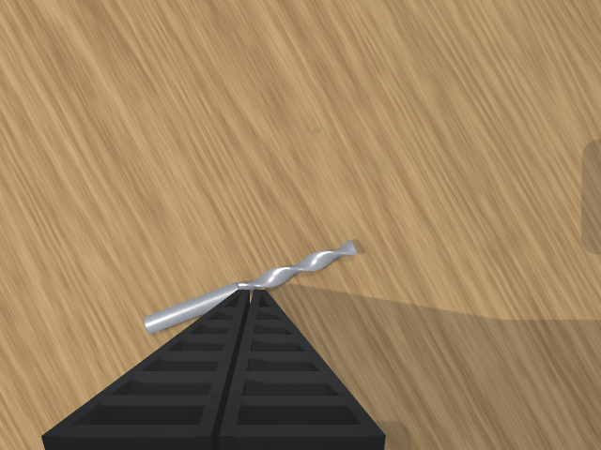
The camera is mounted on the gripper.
the spot at (134, 226) side-to-side offset from the gripper axis: left: 3.3 cm
the drill bit near (262, 281) camera depth: 11.7 cm
Wrist camera up/down from the tool axis toward the spot at (238, 15): up
the spot at (134, 226) ahead of fingertips along the approach axis: 1.5 cm
